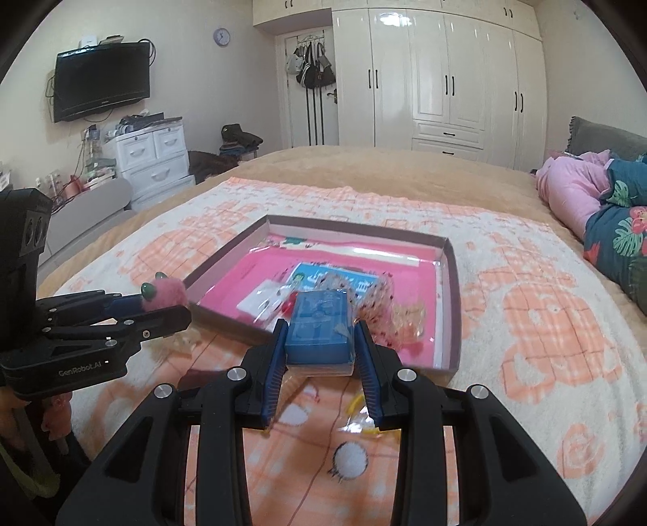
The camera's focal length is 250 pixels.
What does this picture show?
Black grippers are at work over a bed in a bedroom, with one holding a small blue item above a shallow pink-lined box of small objects.
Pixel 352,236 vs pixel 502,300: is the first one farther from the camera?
yes
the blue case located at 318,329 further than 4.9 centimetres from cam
yes
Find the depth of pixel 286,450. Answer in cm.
~14.5 centimetres
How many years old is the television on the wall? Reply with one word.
Unknown
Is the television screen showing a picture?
No, the television screen is dark.
